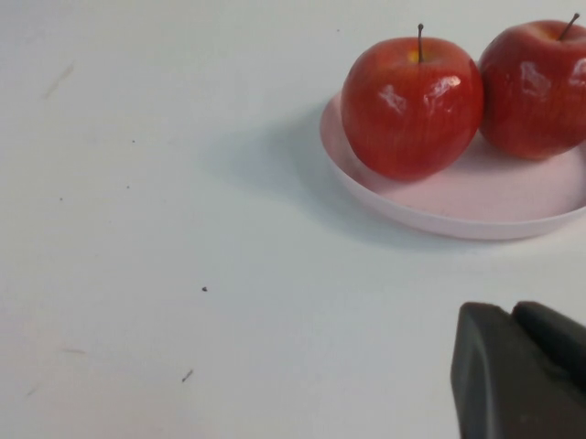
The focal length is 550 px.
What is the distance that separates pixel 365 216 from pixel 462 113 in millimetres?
77

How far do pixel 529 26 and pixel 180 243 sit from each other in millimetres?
236

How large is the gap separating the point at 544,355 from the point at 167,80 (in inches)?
16.78

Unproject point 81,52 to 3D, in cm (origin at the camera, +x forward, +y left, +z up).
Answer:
(51.3, 19.1, 16.1)

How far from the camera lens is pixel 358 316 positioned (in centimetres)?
26.9

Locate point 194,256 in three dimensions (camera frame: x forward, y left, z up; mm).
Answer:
(307, 53, -17)

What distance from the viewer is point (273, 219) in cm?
32.7

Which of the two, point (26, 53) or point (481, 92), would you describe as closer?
point (481, 92)

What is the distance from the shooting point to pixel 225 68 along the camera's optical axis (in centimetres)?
47.5

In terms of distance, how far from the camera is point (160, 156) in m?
0.381

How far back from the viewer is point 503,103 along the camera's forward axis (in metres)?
0.315

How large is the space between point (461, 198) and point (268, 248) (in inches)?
4.66

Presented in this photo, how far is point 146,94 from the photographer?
0.447 m

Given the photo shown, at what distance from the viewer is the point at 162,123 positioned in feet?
1.357

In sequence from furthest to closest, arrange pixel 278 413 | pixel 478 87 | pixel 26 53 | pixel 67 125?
pixel 26 53 > pixel 67 125 > pixel 478 87 > pixel 278 413

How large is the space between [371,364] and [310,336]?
31 millimetres

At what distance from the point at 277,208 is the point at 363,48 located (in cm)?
22.4

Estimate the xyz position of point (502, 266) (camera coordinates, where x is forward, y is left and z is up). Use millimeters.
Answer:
(289, -110, -21)

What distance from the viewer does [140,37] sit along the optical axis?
53.0 cm

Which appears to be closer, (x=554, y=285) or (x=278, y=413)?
(x=278, y=413)

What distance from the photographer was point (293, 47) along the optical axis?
19.61 inches

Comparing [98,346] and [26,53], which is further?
[26,53]

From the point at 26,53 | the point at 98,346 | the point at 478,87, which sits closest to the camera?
the point at 98,346
